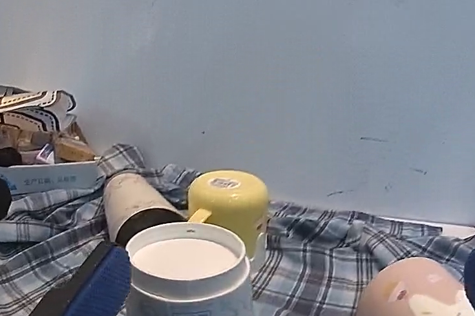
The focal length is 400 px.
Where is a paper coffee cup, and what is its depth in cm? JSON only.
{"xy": [190, 301], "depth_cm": 15.1}
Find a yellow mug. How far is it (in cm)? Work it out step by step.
Location: (229, 199)
Edges: (188, 216), (266, 221)
Size in the image = sqrt((266 - 188)^2 + (221 - 216)^2) = 78 px
Physical size: about 7.7 cm
Depth = focal length * physical size / size in the image = 400 * 7.7 / 78 = 39.5 cm
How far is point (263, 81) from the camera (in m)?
0.560
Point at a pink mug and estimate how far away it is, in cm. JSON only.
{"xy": [416, 315], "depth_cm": 22.2}
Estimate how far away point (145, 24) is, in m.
0.590
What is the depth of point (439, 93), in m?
0.504
